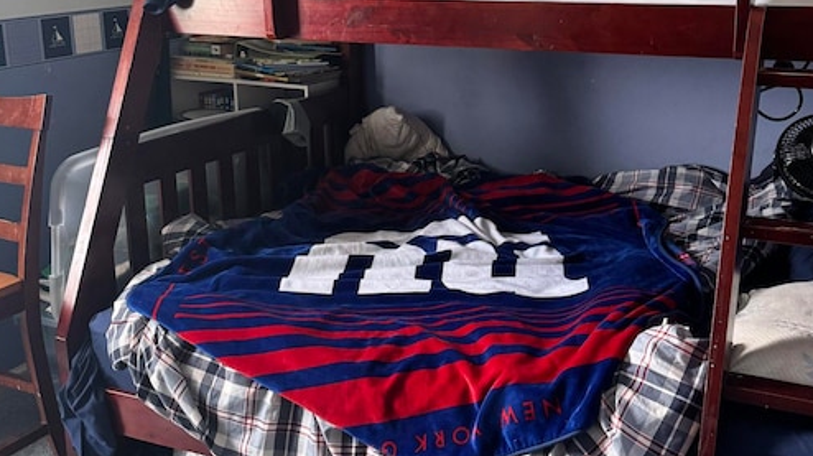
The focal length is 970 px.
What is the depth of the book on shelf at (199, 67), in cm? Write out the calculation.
Edges: (171, 67), (235, 71)
Physical span ≈ 21.9 cm
Apparent span = √((235 - 171)² + (71 - 67)²) = 64 px
Depth = focal length × physical span / apparent span = 970 × 21.9 / 64 = 331.9 cm
